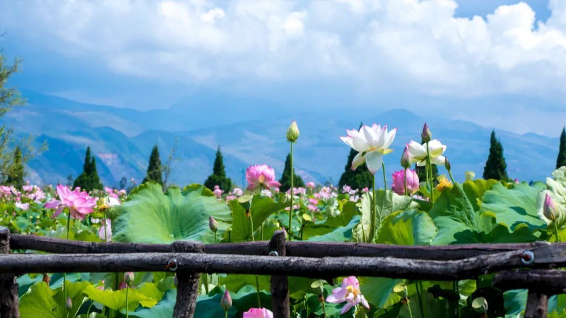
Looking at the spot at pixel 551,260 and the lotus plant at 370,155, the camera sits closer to the spot at pixel 551,260.
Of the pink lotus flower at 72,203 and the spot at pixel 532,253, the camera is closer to the spot at pixel 532,253.
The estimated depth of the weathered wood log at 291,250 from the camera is 3.11 m.
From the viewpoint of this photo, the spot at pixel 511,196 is 3.20 m away.
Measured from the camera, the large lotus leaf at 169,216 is 3.82 m away.
